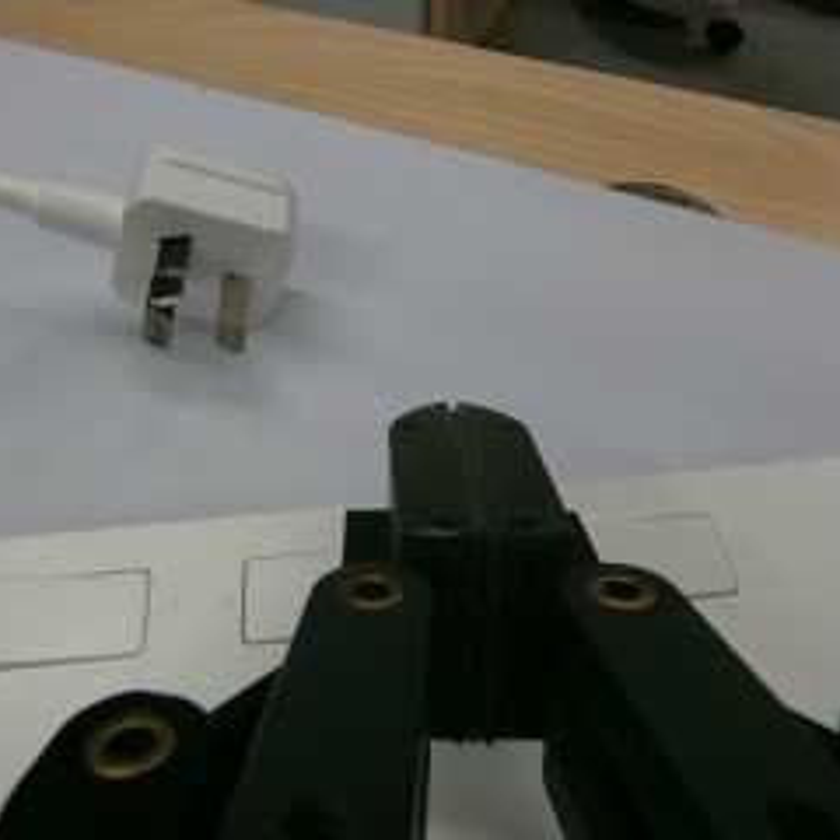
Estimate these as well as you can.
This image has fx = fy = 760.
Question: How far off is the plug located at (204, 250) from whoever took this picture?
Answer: 6.3 inches

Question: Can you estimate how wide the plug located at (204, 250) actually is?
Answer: 1.4 inches

